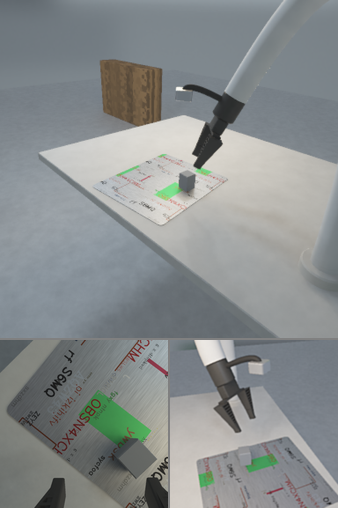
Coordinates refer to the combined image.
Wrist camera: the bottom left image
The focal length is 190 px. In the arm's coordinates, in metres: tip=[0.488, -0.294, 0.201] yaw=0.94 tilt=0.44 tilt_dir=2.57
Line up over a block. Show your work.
Block: at (135, 457)
Spot straight below the gripper: (102, 466)
Gap right in the picture ≈ 0.036 m
Gap up in the picture ≈ 0.019 m
Picture right, in the arm's axes = (cos(yaw), sin(yaw)) = (cos(0.94), sin(0.94)) = (0.590, 0.808)
Picture up, in the arm's axes = (-sin(yaw), cos(yaw)) = (-0.808, 0.590)
Move = gap right × picture right + gap up × picture up = 0.036 × (0.590, 0.808) + 0.019 × (-0.808, 0.590) = (0.006, 0.040) m
Target = tip + move = (0.488, -0.294) + (0.006, 0.040) = (0.494, -0.254) m
Length of the move = √(0.006² + 0.040²) = 0.040 m
Lined up already (within 0.02 m)? 0.040 ≥ 0.02, so no
